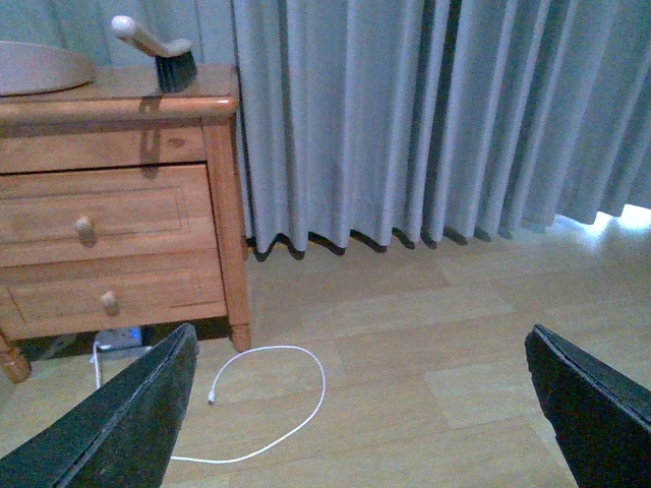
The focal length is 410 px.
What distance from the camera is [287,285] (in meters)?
1.080

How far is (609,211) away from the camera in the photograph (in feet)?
3.987

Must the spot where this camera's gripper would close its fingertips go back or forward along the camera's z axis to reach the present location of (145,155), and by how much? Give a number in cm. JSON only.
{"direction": "forward", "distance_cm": 49.1}

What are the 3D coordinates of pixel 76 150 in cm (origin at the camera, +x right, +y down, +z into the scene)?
(-35.5, -14.0, 57.4)

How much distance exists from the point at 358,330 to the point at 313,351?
0.121 metres

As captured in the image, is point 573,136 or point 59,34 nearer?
point 59,34

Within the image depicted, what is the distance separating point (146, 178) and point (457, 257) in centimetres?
87.5

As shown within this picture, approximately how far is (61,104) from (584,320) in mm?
1135

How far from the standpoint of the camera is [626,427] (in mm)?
72

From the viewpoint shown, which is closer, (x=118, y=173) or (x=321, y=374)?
(x=118, y=173)

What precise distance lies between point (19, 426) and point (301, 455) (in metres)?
0.487

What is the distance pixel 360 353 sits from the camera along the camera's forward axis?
874 millimetres

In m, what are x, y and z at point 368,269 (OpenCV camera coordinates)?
(0.121, 0.059, 1.134)

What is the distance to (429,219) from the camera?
3.626ft

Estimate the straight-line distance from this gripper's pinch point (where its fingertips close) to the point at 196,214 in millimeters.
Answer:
602

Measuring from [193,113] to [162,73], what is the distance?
0.380ft

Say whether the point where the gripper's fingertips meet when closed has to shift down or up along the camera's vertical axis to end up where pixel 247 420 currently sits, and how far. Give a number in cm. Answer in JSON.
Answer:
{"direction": "down", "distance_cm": 28.7}

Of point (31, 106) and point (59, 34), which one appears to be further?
point (59, 34)

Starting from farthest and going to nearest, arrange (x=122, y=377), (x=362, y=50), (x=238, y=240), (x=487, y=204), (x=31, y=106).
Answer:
(x=487, y=204) > (x=362, y=50) > (x=238, y=240) > (x=31, y=106) > (x=122, y=377)

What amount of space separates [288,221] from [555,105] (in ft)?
2.413

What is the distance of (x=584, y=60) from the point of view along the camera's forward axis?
92.9 centimetres

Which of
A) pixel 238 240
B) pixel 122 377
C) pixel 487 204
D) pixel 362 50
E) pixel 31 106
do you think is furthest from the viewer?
pixel 487 204

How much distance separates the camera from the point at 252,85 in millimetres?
862

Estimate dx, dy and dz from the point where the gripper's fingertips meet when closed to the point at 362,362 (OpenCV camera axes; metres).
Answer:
(0.071, 0.217, 0.753)

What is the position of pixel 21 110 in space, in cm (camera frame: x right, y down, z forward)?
(-40.0, -18.3, 52.9)

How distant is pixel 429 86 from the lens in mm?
899

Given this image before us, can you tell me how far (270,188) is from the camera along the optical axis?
38.71 inches
